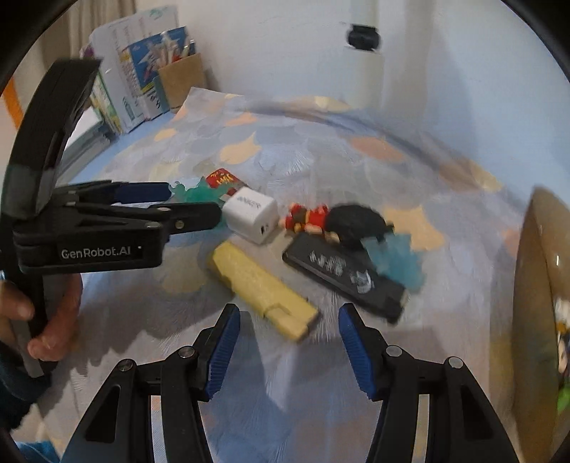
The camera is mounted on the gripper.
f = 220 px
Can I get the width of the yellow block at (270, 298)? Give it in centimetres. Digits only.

2.1

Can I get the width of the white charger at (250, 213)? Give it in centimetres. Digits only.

3.7

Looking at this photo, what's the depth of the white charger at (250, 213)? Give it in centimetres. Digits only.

13.5

